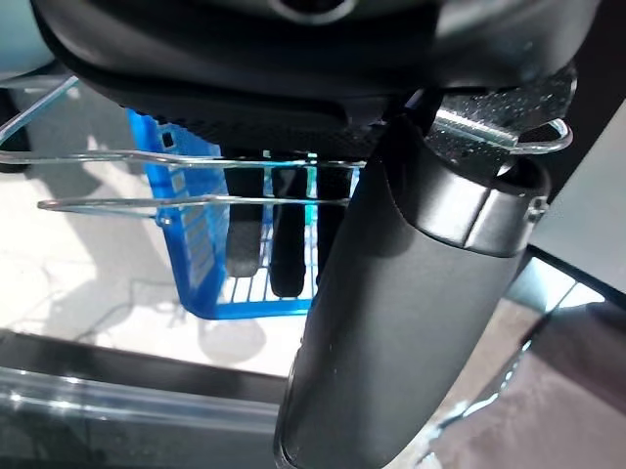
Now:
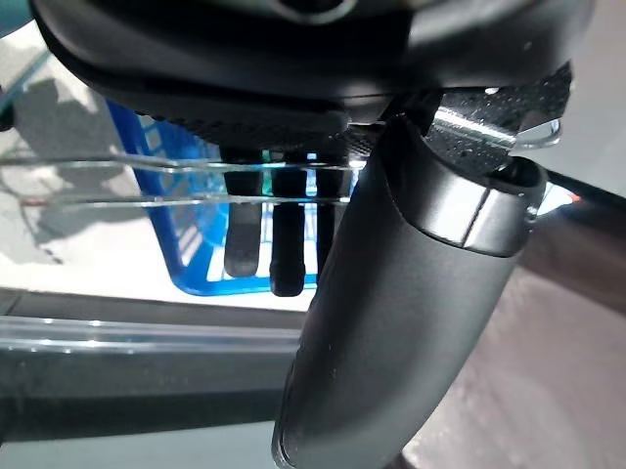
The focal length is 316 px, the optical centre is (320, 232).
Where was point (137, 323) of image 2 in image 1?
[118, 383]
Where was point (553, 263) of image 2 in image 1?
[580, 364]
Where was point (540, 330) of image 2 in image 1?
[565, 442]
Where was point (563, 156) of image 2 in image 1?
[595, 256]
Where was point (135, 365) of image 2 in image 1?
[107, 431]
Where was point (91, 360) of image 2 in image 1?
[61, 420]
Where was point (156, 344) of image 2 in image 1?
[133, 410]
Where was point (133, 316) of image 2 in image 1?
[116, 372]
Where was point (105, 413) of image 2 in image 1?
out of view
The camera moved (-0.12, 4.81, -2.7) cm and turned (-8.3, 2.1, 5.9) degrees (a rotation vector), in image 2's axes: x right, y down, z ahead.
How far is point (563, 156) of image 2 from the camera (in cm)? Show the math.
Match in image 1: (595, 256)
Lens distortion: small
Without the rotation = (595, 256) rotated by (8.3, -2.1, -5.9) degrees = (575, 183)
Disparity in y = 183 - 156 = 27 px
Pixels from centre = 183 - 232 = -49 px
Depth = (focal length * move down - pixels from centre * move ahead) / disparity = (316 * 4.81 - (-49) * (-2.7)) / 27 = (1519.96 - 132.3) / 27 = 1387.66 / 27 = 51.4 cm
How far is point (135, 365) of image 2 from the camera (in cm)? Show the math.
Match in image 1: (107, 431)
Lens distortion: small
Without the rotation = (107, 431) rotated by (8.3, -2.1, -5.9) degrees = (126, 395)
Disparity in y = 395 - 365 = 30 px
Pixels from centre = 395 - 232 = 163 px
Depth = (focal length * move down - pixels from centre * move ahead) / disparity = (316 * 4.81 - 163 * (-2.7)) / 30 = (1519.96 - (-440.1)) / 30 = 1960.06 / 30 = 65.3 cm
